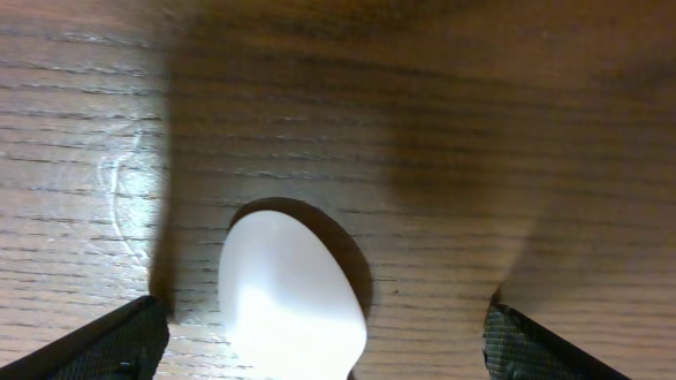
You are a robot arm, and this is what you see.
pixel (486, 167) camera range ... 0.08 m.
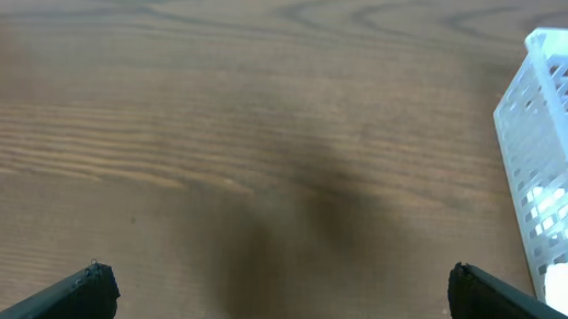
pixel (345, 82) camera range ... 0.37 m.
